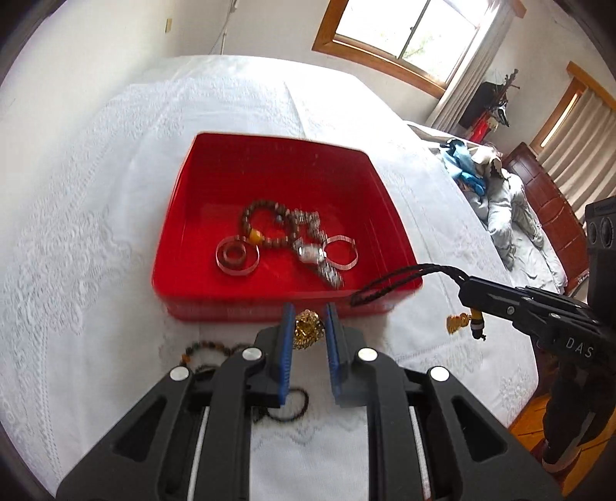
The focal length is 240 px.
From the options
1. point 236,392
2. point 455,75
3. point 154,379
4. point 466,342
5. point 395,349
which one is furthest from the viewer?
point 455,75

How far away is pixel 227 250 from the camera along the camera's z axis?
0.25 meters

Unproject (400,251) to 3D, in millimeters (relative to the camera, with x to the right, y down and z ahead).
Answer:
(107, -3, 263)

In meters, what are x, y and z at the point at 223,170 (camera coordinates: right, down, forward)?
(-0.122, -0.120, 0.311)

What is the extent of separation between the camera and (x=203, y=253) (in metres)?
0.25

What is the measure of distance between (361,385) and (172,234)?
0.21 meters

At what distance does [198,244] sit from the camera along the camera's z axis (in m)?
0.25

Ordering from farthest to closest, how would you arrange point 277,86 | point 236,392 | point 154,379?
point 277,86, point 154,379, point 236,392

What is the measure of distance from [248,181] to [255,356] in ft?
0.96

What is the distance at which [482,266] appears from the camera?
383mm

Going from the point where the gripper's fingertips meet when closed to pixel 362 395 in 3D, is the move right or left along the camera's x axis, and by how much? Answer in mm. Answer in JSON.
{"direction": "right", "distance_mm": 17}

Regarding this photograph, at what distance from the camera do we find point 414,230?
0.37 meters

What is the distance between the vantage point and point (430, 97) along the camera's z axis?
183.8 cm

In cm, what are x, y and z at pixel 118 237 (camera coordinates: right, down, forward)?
(-23.5, -2.1, 22.2)

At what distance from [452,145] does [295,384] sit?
1.60 meters

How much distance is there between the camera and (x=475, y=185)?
1.14m

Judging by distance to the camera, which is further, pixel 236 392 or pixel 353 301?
pixel 353 301

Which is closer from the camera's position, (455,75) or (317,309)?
(317,309)

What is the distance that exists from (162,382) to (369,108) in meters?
0.85

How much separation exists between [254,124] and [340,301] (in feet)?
1.30

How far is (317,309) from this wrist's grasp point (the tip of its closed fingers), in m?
0.07

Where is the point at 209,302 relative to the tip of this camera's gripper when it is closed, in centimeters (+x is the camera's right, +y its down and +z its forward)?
(-7.5, 0.2, 3.6)

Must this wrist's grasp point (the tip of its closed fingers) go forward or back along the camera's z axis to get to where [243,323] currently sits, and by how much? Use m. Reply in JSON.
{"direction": "forward", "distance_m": 0.086}

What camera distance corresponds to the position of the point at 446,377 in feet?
0.20

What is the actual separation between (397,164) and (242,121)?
1.143ft

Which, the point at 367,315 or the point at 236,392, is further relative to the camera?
the point at 367,315

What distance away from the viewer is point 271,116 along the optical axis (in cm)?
45.4
